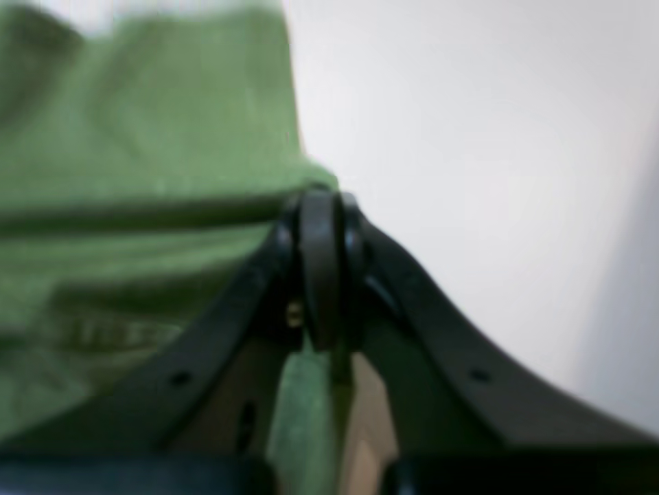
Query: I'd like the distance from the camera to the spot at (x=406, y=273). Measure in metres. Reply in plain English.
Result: The spot at (x=406, y=273) appears at a camera distance of 0.08 m.
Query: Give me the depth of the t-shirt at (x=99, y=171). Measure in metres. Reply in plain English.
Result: The t-shirt at (x=99, y=171) sits 0.15 m from the camera.
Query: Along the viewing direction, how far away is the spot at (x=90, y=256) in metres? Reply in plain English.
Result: The distance from the camera to the spot at (x=90, y=256) comes out to 0.15 m.
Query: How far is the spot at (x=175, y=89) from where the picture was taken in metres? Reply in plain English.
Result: Along the camera's viewing axis, the spot at (x=175, y=89) is 0.16 m out.
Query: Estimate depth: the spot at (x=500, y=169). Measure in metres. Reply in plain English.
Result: The distance from the camera to the spot at (x=500, y=169) comes out to 0.17 m.
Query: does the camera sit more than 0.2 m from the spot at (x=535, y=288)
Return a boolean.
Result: False
